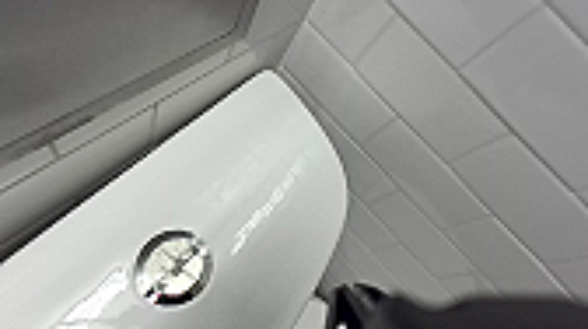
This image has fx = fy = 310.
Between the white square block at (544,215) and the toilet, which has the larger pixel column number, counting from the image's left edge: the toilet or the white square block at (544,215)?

the white square block

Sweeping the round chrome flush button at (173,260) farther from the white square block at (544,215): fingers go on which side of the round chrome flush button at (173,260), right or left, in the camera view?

right

